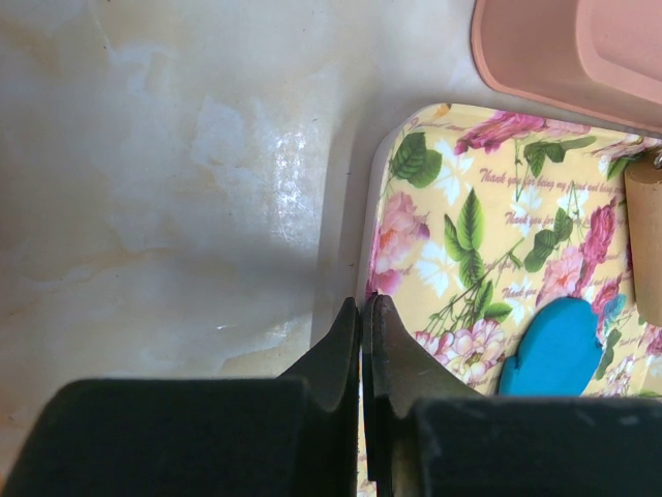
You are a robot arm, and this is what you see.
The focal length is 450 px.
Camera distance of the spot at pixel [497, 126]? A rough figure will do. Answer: ~0.16 m.
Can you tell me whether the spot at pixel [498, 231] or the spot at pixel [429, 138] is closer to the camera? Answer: The spot at pixel [429, 138].
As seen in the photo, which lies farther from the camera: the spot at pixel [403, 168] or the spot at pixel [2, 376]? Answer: The spot at pixel [403, 168].
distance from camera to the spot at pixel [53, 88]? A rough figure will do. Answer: ~0.10 m.
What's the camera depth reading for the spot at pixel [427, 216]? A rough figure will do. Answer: ~0.16 m.
